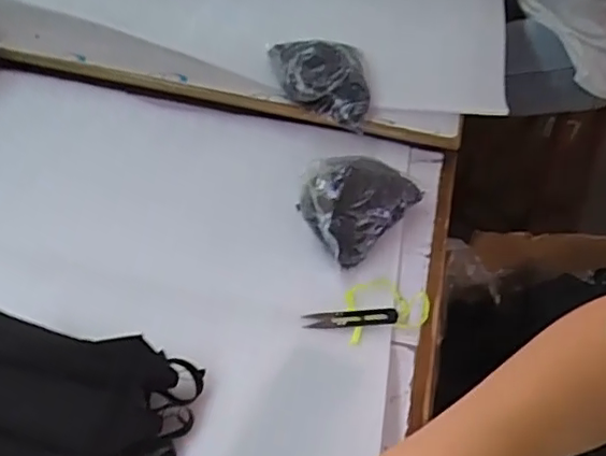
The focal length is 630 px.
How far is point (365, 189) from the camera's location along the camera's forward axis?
0.74m

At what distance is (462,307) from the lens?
1090 mm

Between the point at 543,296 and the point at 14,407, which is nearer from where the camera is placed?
the point at 14,407

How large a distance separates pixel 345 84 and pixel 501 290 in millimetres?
485

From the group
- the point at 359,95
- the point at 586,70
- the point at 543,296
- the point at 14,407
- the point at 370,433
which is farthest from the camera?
the point at 586,70

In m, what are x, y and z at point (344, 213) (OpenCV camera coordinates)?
(0.048, -0.017, 0.719)

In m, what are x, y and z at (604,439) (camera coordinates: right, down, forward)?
(0.174, 0.122, 0.361)

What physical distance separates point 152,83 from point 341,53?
0.27 m

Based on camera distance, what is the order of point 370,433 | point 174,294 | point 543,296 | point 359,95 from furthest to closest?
1. point 543,296
2. point 359,95
3. point 174,294
4. point 370,433

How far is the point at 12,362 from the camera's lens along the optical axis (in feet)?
1.75

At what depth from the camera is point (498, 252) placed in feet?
3.45

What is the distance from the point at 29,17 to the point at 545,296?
93.9 centimetres

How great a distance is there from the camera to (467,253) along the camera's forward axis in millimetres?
1032

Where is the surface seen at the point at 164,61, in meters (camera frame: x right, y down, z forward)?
(-0.193, -0.232, 0.874)

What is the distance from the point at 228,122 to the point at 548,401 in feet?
2.18

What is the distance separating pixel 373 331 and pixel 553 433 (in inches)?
13.13

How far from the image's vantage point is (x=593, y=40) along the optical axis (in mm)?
1143

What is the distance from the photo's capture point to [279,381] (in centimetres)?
62.0

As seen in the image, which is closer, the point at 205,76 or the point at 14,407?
the point at 14,407

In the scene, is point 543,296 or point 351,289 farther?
point 543,296

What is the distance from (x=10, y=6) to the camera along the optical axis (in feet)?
2.97

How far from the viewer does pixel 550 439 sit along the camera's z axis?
0.34 metres

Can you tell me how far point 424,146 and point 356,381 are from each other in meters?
0.39
